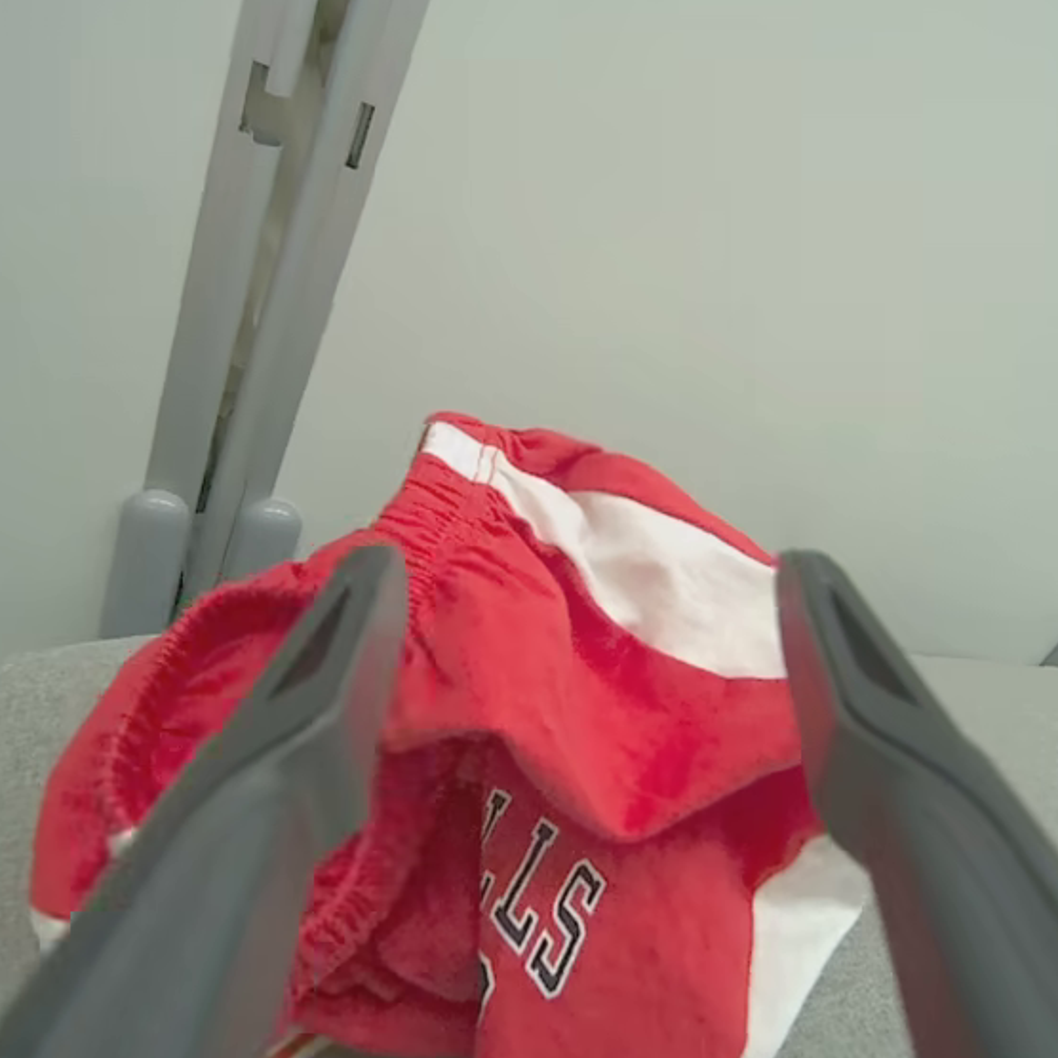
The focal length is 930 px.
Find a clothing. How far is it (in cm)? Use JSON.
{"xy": [587, 902], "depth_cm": 18.6}
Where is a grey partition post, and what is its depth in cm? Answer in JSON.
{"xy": [248, 531], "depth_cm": 58.3}
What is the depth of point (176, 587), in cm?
58.9
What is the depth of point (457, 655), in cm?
16.0
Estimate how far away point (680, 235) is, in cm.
56.7
